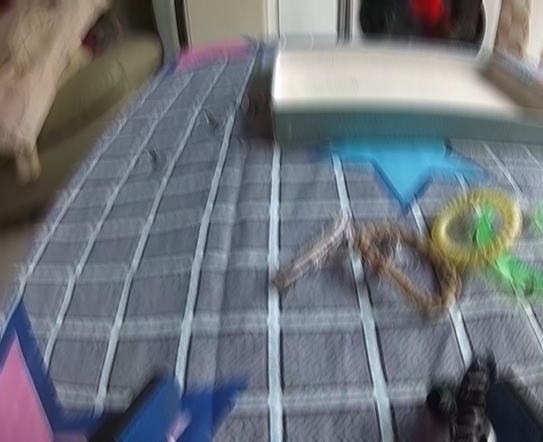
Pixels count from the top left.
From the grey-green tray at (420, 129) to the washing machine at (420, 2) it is 122.8 cm.
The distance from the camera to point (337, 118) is 26.3 cm.
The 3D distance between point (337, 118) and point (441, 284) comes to 14.9 cm.
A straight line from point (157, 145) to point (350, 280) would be 22.5 cm long.
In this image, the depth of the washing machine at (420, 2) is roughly 112.5 cm.
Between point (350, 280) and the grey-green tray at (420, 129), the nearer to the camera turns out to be point (350, 280).
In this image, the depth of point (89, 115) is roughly 91.8 cm.
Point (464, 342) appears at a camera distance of 14.3 cm.
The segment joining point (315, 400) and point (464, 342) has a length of 7.4 cm.
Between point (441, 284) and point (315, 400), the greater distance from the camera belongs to point (441, 284).
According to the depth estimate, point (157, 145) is 31.9 cm from the camera.
